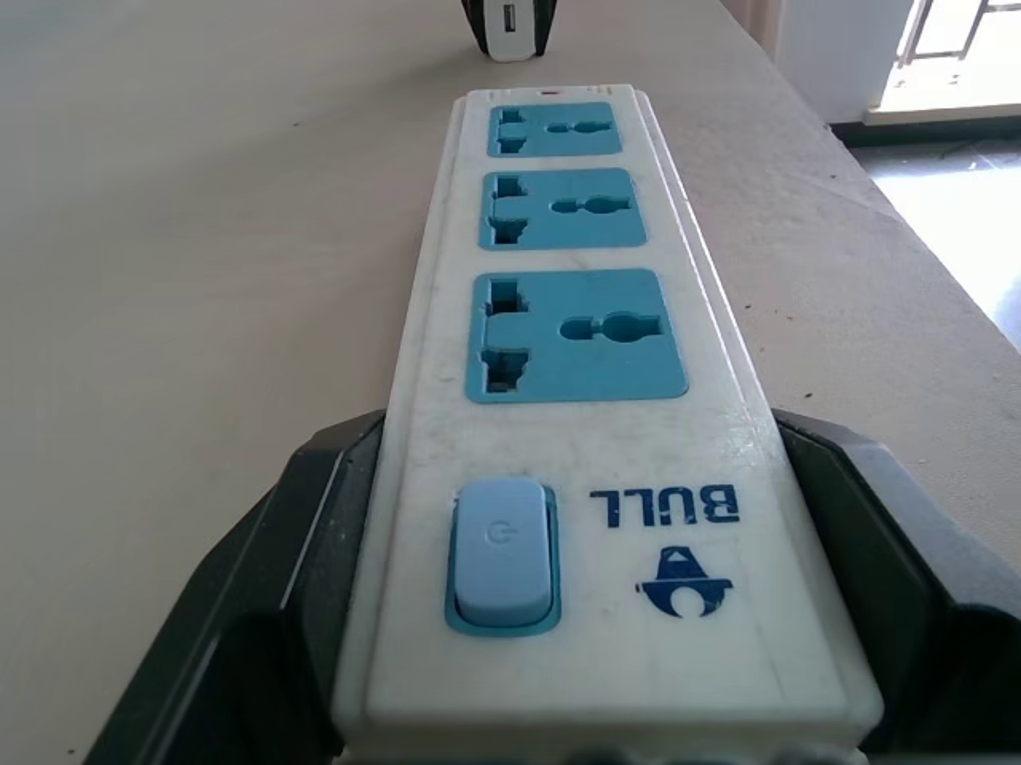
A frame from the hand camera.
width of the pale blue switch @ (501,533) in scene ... 0.4 inches
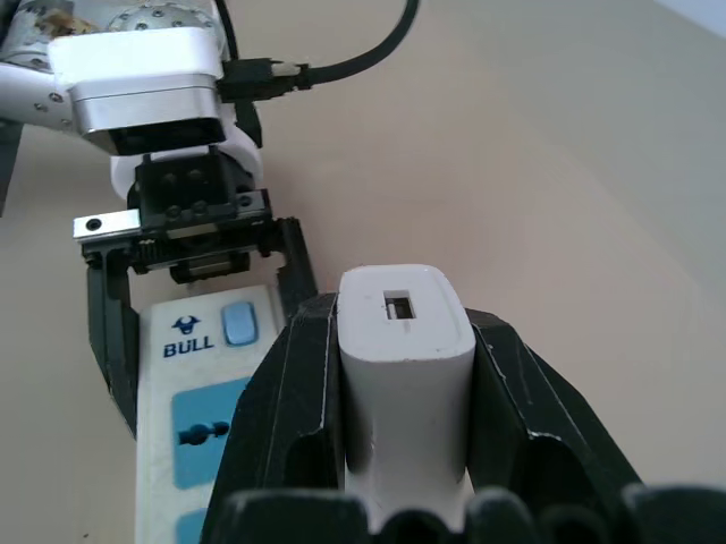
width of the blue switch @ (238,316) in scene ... 0.5 inches
